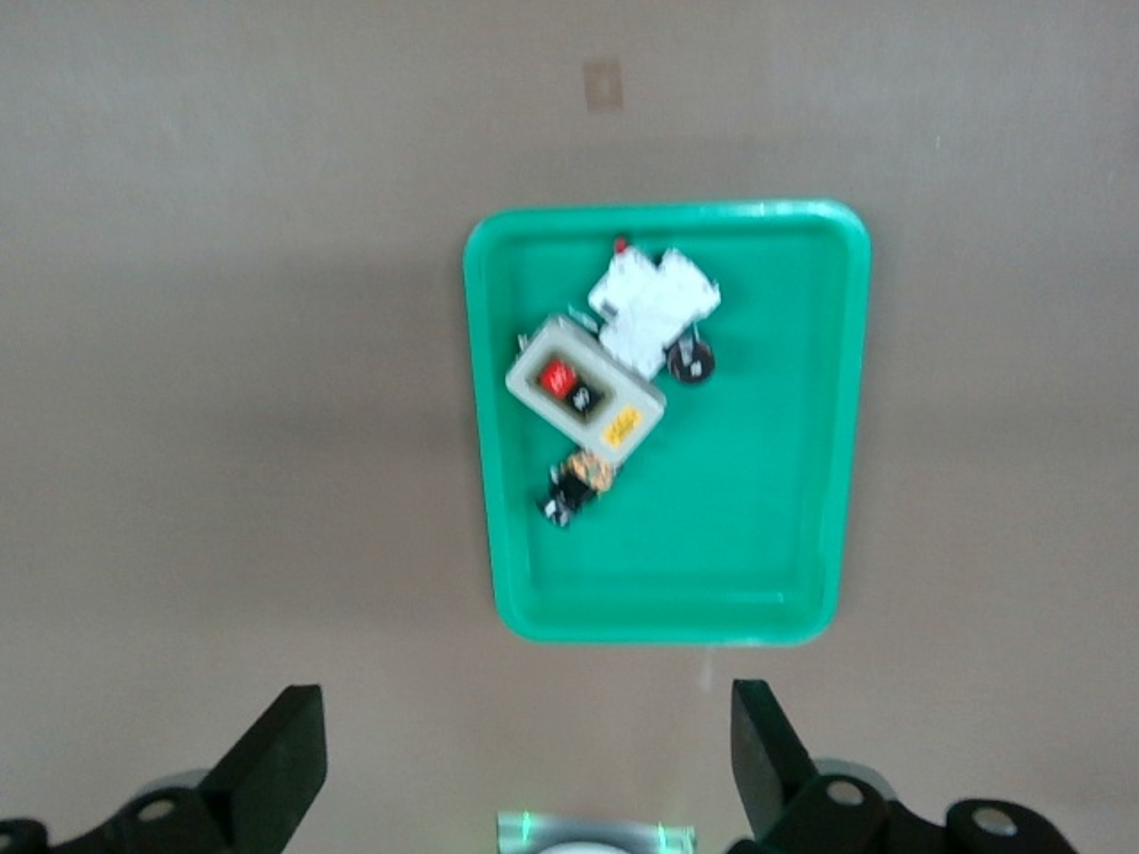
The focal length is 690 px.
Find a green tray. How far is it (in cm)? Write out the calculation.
Location: (714, 541)
Edges: (667, 205), (667, 641)
Size in the image = 641 - 205 = 436 px
True size ≈ 33.0 cm
Depth = focal length * true size / size in the image = 690 * 33.0 / 436 = 52.2 cm
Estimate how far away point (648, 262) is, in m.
0.443
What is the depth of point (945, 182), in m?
0.441
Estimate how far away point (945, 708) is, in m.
0.581
